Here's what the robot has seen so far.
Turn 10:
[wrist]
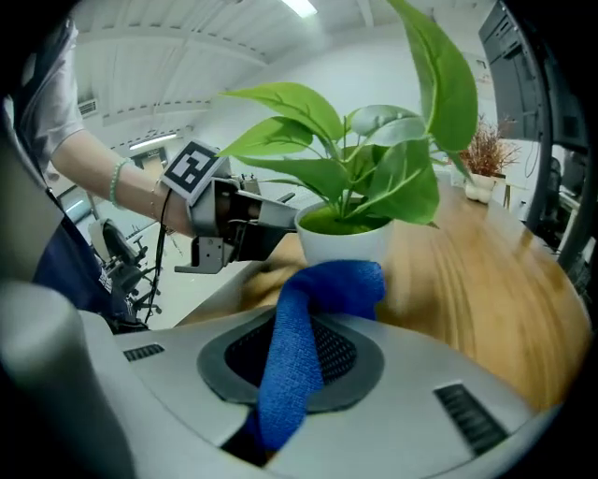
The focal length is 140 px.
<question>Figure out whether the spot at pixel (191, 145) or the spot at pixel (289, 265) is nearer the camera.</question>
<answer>The spot at pixel (191, 145)</answer>
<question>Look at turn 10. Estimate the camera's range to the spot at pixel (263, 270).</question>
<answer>23.1 centimeters</answer>
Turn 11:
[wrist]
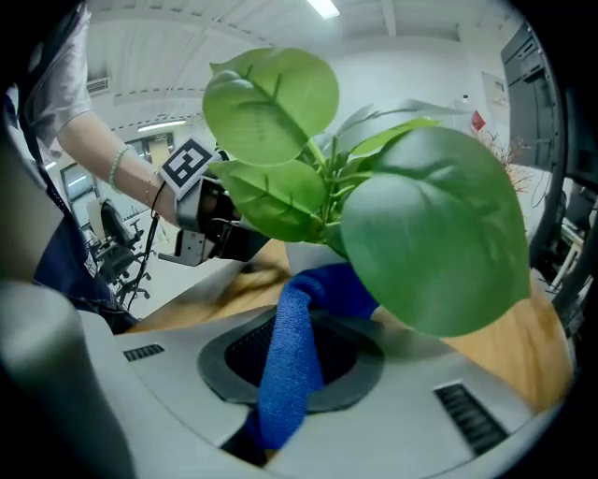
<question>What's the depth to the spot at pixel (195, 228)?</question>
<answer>14.1 centimeters</answer>
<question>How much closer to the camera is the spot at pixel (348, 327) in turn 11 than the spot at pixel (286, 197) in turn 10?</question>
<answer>100.2 centimeters</answer>
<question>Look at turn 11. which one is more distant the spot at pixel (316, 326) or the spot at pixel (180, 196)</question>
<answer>The spot at pixel (180, 196)</answer>
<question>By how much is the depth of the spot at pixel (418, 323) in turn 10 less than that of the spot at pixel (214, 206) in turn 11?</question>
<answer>5.4 centimeters</answer>
